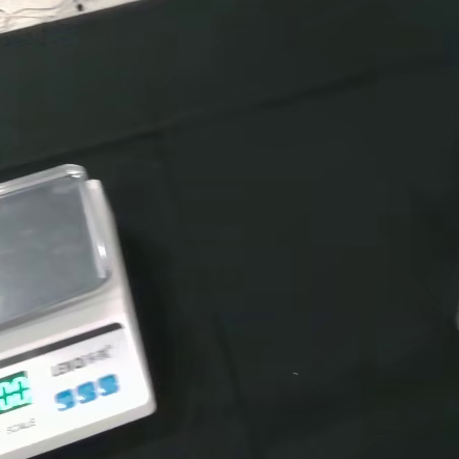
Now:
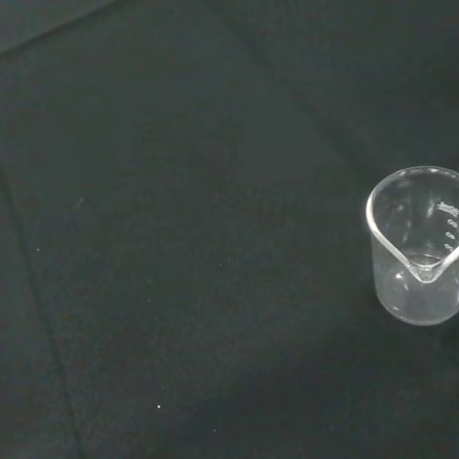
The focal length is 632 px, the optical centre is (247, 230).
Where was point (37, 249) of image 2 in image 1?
[209, 259]
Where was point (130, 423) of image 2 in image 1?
[275, 381]
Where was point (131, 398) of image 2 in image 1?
[276, 365]
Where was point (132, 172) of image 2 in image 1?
[279, 218]
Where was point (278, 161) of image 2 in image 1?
[389, 226]
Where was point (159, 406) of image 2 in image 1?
[297, 373]
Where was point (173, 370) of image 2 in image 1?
[307, 352]
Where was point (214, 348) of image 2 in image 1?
[337, 342]
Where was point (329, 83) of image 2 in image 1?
[430, 179]
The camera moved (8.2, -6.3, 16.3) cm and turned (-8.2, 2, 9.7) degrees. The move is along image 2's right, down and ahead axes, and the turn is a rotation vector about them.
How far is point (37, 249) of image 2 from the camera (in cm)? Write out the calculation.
In image 1: (209, 259)
Lens distortion: small
Corrected for the turn = (209, 259) rotated by (8.2, -2, -9.7) degrees = (185, 177)
Shift in x = 185 - 37 = 148 px
Pixels from centre = 185 - 247 = -62 px
Depth = (focal length * move right - pixels from centre * move ahead) / shift = (632 * 8.2 - (-62) * 16.3) / 148 = (5182.4 - (-1010.6)) / 148 = 6193 / 148 = 41.8 cm
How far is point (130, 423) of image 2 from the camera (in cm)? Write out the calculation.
In image 1: (275, 381)
Lens distortion: small
Corrected for the turn = (275, 381) rotated by (8.2, -2, -9.7) degrees = (269, 283)
Shift in y = 283 - 423 = -140 px
Pixels from centre = 283 - 230 = 53 px
Depth = (focal length * move down - pixels from centre * move ahead) / shift = (632 * (-6.3) - 53 * 16.3) / (-140) = (-3981.6 - 863.9) / (-140) = -4845.5 / (-140) = 34.6 cm
